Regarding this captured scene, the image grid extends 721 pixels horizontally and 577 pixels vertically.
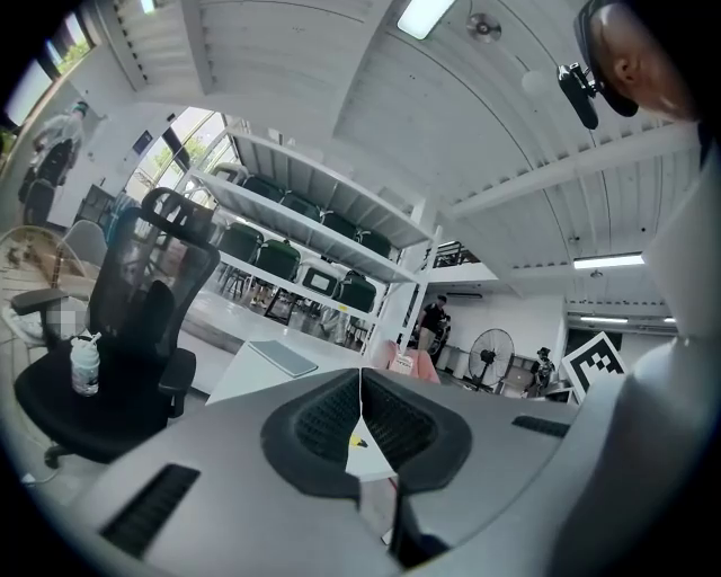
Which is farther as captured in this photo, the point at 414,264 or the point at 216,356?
the point at 414,264

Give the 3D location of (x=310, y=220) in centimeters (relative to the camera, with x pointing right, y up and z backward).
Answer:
(-34.4, 45.1, -108.8)

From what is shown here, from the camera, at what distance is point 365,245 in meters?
1.38

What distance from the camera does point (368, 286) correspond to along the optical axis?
1.39 meters

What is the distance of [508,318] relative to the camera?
12.184 feet

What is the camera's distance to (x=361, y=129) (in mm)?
1648

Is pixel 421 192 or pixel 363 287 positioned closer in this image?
pixel 363 287

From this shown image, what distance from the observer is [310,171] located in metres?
1.22

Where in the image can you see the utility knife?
[356,441]

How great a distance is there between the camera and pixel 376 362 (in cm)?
175.9

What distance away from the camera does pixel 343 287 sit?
1326mm

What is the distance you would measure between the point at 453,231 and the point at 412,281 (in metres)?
1.74

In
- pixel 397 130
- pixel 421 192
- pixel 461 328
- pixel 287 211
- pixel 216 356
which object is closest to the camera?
pixel 287 211

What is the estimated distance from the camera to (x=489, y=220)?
7.396ft

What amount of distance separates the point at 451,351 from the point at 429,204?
14.348 feet

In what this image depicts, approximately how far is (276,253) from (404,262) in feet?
4.68

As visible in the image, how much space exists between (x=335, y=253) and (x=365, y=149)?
1.52 m

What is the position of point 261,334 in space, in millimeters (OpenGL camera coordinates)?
(-722, -345, -1117)
